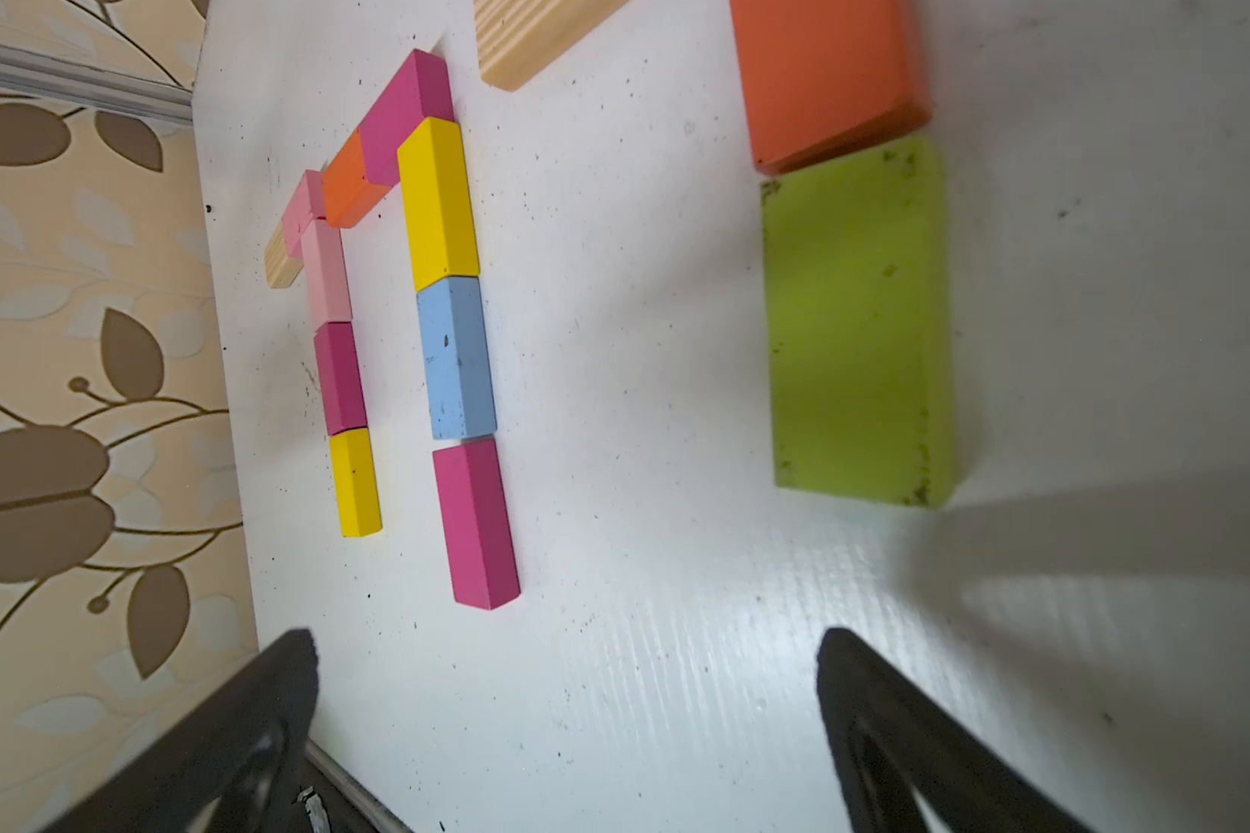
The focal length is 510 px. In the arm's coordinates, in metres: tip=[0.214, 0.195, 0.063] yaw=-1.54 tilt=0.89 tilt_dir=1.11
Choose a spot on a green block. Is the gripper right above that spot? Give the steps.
Green block: at (857, 321)
Where the gripper would land: (728, 564)
Error right in the picture ≈ 0.033 m
Error up in the picture ≈ 0.060 m
Picture right, in the arm's axes = (cos(yaw), sin(yaw)) = (cos(-1.54), sin(-1.54)) = (0.031, -1.000)
Picture up, in the arm's axes = (-sin(yaw), cos(yaw)) = (1.000, 0.031)
Move = error right × picture right + error up × picture up = 0.033 × (0.031, -1.000) + 0.060 × (1.000, 0.031) = (0.061, -0.031) m
Target = tip + move = (0.214, 0.195) + (0.061, -0.031) = (0.275, 0.164) m
Length of the move = √(0.061² + (-0.031)²) = 0.068 m
Lined up (within 0.02 m)? 0.068 ≥ 0.02, so no
